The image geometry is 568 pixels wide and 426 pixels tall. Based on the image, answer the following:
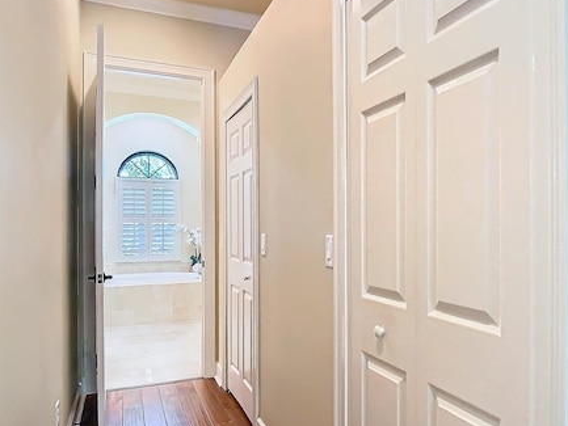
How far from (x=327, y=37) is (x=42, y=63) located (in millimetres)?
1147

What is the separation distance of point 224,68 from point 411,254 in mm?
2977

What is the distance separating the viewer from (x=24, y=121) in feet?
5.28

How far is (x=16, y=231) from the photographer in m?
1.48

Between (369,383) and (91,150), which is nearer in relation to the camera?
(369,383)

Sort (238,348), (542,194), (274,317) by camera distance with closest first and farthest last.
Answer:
1. (542,194)
2. (274,317)
3. (238,348)

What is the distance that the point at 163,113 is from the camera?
6.78 m

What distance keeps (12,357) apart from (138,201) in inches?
228

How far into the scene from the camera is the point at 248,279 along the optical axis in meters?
2.72

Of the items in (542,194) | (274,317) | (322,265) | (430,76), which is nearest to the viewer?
(542,194)

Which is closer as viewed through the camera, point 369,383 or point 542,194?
point 542,194

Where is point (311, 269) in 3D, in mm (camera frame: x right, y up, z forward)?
(120, -238, 1821)

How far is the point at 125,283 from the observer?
5.78 m

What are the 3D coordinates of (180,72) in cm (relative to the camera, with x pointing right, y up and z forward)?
(-79, 109, 363)

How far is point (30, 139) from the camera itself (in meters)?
1.71

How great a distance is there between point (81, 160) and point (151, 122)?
3810mm

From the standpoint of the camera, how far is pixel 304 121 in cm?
189

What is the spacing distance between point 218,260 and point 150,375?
1.12 meters

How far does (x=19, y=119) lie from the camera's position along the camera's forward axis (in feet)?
5.04

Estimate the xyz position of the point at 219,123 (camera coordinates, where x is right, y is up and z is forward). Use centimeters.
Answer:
(-49, 70, 364)

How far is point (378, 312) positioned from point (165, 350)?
11.8ft

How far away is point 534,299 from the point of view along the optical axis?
2.50 ft

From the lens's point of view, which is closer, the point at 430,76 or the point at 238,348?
the point at 430,76
